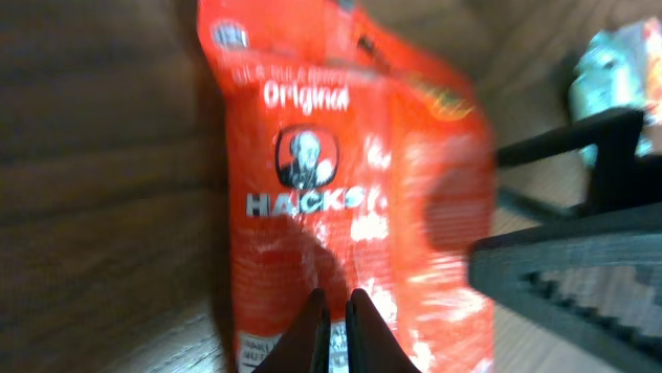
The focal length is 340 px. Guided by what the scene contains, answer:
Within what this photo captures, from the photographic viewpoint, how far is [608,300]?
3.53 inches

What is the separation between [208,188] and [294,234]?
36 mm

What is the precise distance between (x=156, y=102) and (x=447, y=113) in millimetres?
95

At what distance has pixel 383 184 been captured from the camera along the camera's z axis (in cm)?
10.4

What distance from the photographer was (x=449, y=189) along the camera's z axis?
121 millimetres

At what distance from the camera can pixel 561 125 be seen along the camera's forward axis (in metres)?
0.240

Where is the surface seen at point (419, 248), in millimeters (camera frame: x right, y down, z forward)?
(30, 21, 117)

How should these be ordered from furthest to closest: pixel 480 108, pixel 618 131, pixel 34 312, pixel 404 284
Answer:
pixel 480 108 > pixel 618 131 > pixel 404 284 > pixel 34 312

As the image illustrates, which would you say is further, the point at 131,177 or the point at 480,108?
the point at 480,108

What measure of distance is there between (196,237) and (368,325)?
0.062 metres

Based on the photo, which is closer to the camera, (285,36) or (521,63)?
(285,36)

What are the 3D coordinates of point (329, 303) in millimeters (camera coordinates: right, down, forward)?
(0, 32, 94)

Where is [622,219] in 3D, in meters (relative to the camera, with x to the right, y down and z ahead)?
(0.070, 0.008, 0.080)

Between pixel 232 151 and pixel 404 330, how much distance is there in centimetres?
8.1

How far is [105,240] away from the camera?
0.304 feet

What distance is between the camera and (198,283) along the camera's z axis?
105mm

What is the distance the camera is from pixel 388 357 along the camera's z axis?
5.9cm

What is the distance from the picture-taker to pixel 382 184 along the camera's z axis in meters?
0.104

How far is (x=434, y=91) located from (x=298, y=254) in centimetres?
7.4

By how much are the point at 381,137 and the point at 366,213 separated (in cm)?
2.4

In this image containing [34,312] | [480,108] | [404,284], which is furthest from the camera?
[480,108]

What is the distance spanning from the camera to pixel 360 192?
0.098 meters

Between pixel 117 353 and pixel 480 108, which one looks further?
pixel 480 108
